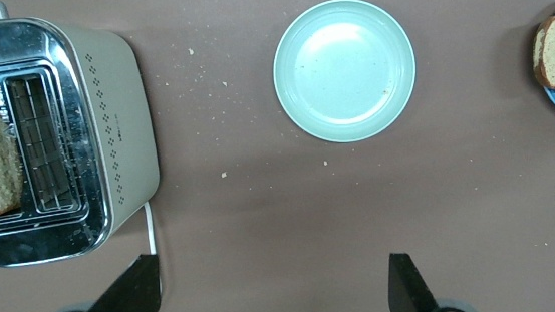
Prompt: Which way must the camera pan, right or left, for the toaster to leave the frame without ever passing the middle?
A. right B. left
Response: A

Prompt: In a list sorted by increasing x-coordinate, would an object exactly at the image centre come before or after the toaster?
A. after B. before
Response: A

